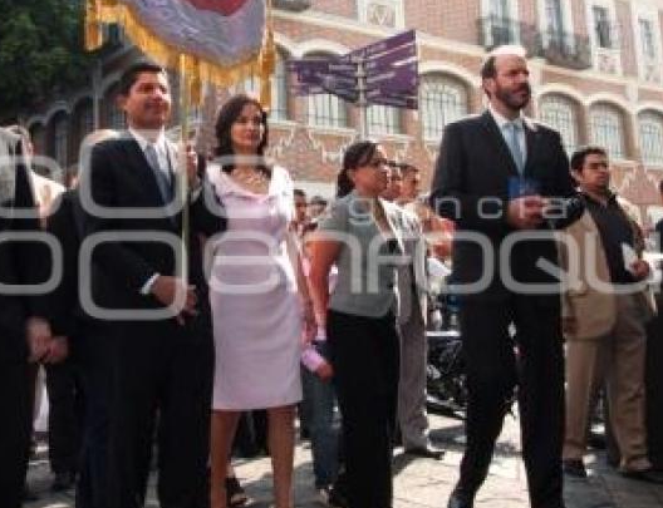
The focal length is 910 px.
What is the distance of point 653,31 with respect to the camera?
100.0 feet

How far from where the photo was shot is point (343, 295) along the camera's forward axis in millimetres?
4204

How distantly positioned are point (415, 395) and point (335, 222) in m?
2.05

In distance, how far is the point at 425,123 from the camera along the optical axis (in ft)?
77.8

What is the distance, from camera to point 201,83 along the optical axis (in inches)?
168

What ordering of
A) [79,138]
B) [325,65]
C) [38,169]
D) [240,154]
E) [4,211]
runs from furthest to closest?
[79,138] > [325,65] > [38,169] > [240,154] > [4,211]

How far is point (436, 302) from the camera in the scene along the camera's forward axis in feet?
31.4

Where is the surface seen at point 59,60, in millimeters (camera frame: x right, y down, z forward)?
(-6253, -4450, 20892)

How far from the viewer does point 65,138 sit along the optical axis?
26.4 meters

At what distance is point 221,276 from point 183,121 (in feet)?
2.26

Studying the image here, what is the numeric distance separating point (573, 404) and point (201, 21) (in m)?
3.08

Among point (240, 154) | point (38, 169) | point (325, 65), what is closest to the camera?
point (240, 154)

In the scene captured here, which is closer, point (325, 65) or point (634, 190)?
point (325, 65)

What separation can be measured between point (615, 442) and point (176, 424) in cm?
305

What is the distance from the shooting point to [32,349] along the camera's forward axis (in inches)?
130

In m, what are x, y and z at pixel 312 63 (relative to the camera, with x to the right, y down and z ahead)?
(-0.25, -2.46, 11.66)

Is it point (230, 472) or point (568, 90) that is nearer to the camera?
point (230, 472)

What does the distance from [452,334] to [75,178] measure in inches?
187

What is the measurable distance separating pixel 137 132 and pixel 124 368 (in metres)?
0.97

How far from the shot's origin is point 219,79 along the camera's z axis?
431 cm

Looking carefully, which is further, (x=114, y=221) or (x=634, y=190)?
(x=634, y=190)

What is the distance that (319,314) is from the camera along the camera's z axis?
4.39 metres

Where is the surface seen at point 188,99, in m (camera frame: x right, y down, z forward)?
(-0.64, -0.70, 4.09)
